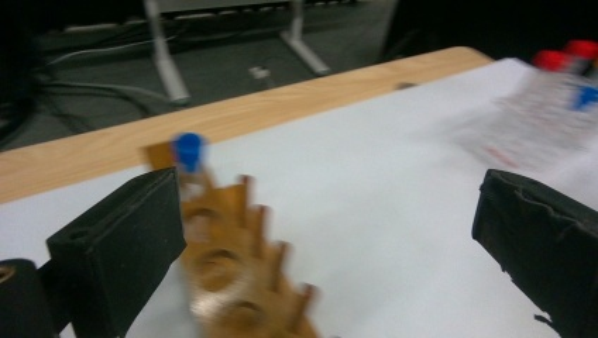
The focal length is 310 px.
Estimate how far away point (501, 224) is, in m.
0.08
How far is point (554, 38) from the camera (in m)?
0.95
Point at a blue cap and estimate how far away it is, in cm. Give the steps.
Pixel: (188, 144)
Endpoints: (188, 133), (188, 171)
Apparent size = 171 − 133 = 38 px
Physical size ≈ 2.1 cm
Distance = focal length × physical size ÷ apparent size = 310 × 2.1 ÷ 38 = 17.1 cm
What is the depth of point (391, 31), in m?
1.47
